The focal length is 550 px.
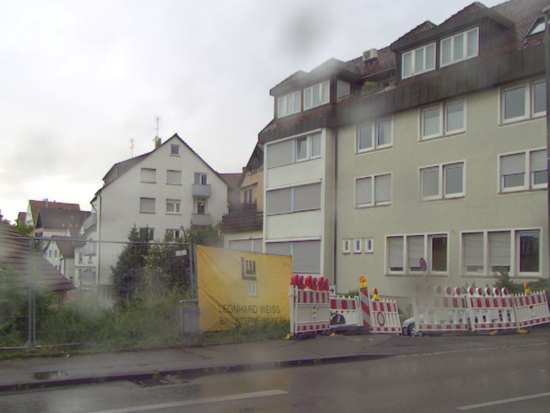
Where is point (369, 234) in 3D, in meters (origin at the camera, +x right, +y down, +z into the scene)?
(4.71, 1.41, 28.99)

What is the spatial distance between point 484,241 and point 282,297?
13.9 meters

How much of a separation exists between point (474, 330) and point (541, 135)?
1118cm

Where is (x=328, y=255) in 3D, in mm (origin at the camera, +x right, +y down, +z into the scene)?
(2846, 2607, 30777)

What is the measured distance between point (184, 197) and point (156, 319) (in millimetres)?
43063

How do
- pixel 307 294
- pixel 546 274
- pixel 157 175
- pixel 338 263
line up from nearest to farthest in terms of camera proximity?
pixel 307 294, pixel 546 274, pixel 338 263, pixel 157 175

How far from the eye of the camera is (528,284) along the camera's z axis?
2130 centimetres

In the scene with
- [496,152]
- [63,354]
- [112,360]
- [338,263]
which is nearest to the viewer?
[63,354]

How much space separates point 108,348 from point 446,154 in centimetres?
2040

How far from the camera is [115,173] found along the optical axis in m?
50.4

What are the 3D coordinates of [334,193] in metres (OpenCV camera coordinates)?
(3.13, -0.62, 30.90)

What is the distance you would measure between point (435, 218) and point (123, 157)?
34950 millimetres

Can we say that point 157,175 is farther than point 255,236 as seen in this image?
Yes

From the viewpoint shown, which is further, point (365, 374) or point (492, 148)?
point (492, 148)

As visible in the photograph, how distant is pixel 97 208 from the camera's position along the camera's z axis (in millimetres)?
51383

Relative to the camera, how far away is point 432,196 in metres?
26.6

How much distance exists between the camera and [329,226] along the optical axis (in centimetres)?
3096

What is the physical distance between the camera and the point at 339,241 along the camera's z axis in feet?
99.4

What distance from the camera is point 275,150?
33.8 metres

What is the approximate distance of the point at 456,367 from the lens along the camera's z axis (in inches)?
610

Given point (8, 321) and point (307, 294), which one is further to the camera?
point (307, 294)

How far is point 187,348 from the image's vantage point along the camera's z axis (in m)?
10.2

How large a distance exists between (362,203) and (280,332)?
18219 millimetres
